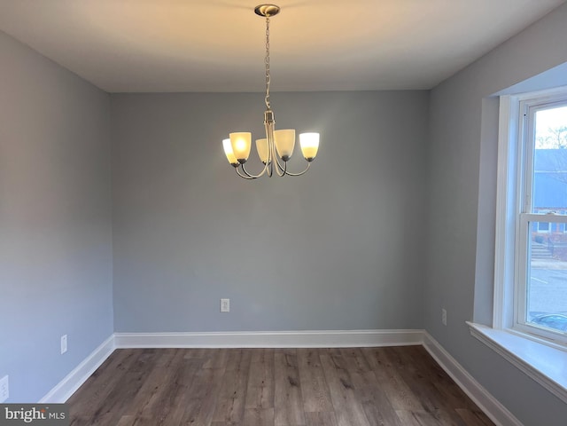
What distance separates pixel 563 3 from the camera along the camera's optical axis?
1.64 meters

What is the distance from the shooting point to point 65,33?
195 cm

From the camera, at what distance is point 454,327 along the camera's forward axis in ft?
8.97

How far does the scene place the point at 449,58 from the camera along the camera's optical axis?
7.77ft

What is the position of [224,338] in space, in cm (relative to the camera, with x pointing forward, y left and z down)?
(328, 54, 116)

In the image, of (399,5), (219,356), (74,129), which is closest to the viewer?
(399,5)

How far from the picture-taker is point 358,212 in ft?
10.6

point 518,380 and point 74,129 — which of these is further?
point 74,129

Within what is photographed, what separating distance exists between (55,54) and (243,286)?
7.34 ft

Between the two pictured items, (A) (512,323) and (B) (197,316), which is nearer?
(A) (512,323)

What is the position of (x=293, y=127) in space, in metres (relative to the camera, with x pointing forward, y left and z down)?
(3.19, -0.09, -0.77)

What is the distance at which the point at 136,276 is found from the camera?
3.25 metres

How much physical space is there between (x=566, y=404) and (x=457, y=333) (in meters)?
1.01

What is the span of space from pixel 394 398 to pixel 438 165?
6.12 ft

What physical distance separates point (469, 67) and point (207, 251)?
100 inches

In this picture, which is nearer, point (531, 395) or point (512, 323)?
point (531, 395)

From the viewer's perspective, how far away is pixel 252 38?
2055mm

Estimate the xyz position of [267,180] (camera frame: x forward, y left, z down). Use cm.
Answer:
(321, 15, -29)

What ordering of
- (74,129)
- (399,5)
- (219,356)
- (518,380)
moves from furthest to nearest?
(219,356) > (74,129) > (518,380) > (399,5)

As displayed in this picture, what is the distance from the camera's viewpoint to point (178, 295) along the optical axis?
129 inches

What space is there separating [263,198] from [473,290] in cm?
182

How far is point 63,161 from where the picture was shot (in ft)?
8.07

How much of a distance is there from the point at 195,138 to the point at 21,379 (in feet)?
6.94
